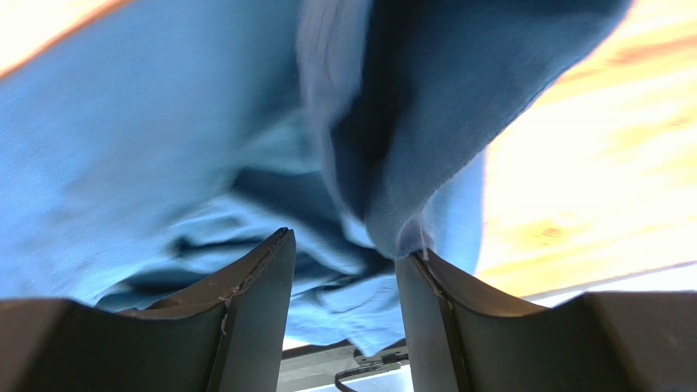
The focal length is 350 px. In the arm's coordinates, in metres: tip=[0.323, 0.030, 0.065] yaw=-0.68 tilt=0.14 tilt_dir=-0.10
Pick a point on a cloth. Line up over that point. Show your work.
Cloth: pixel (216, 121)
Spot straight below the gripper: (332, 158)
Error right in the picture ≈ -0.052 m
Error up in the picture ≈ 0.030 m
Picture right, in the arm's axes = (cos(yaw), sin(yaw)) = (cos(-0.68), sin(-0.68)) = (0.778, -0.629)
Picture up, in the arm's axes = (-sin(yaw), cos(yaw)) = (0.629, 0.778)
Move = error right · picture right + error up · picture up = -0.052 · (0.778, -0.629) + 0.030 · (0.629, 0.778) = (-0.022, 0.056) m
Target = tip + move = (0.323, 0.030) + (-0.022, 0.056) = (0.301, 0.086) m
Length of the move = √((-0.022)² + 0.056²) = 0.060 m
Already lined up (within 0.02 m)? 0.060 ≥ 0.02, so no
